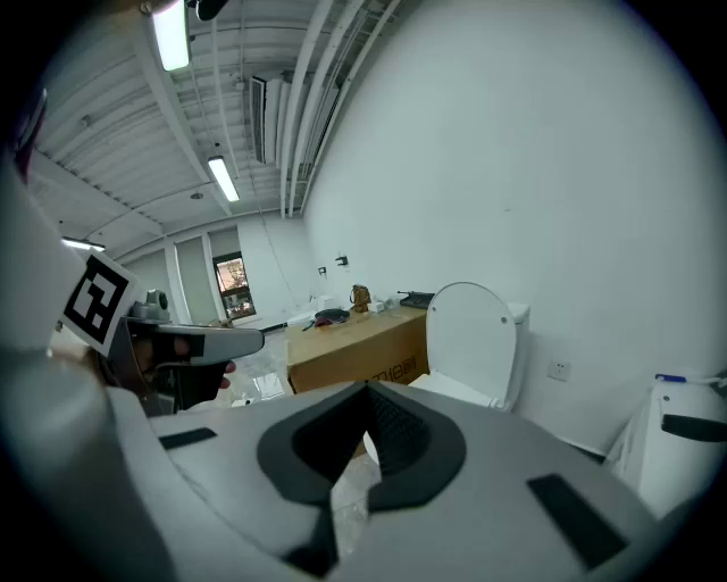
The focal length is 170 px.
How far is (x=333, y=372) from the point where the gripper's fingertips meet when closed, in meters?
0.604

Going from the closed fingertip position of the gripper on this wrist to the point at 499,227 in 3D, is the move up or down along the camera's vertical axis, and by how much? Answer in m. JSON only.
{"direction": "up", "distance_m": 0.310}

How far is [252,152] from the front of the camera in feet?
5.666

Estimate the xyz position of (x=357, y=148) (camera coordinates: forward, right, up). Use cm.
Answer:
(120.8, -7.3, 124.4)

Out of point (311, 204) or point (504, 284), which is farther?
point (311, 204)

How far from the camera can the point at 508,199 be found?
47.9cm

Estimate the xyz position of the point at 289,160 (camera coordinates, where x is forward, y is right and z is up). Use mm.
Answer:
(1869, -1035, 1803)

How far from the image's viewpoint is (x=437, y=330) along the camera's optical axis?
661 mm

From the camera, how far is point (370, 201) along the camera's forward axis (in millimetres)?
1253

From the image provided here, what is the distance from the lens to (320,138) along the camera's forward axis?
163.6 centimetres

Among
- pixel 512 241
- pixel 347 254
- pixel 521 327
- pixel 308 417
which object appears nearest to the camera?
pixel 308 417

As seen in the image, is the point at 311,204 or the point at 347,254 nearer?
the point at 347,254

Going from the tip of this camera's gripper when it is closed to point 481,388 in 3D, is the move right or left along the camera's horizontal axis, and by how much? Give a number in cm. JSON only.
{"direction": "right", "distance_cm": 41.4}

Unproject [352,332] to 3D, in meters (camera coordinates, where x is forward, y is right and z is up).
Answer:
(0.803, -0.062, -0.182)

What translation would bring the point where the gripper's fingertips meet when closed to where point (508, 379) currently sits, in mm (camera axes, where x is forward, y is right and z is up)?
(299, 444, -207)

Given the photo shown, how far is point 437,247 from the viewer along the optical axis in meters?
0.839

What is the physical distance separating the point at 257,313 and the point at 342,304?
237.4 centimetres

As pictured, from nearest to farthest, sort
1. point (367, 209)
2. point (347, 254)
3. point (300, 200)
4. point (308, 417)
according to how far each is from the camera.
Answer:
point (308, 417) < point (367, 209) < point (347, 254) < point (300, 200)

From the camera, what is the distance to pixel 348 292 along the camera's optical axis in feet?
7.059

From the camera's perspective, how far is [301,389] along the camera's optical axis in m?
0.584

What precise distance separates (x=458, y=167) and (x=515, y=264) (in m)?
0.478

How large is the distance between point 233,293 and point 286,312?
1.390m

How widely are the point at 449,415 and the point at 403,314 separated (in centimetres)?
87.1

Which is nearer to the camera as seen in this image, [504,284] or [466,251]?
[504,284]

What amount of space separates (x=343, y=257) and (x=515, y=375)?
1.877 meters

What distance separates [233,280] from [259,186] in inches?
85.85

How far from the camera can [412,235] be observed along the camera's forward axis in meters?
0.974
